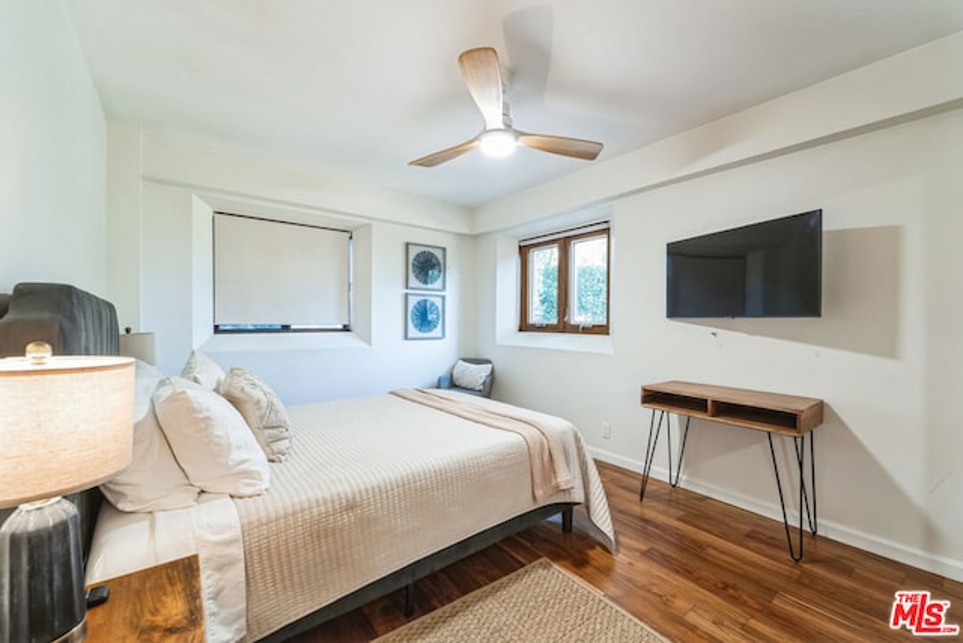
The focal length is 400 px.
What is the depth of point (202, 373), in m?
2.074
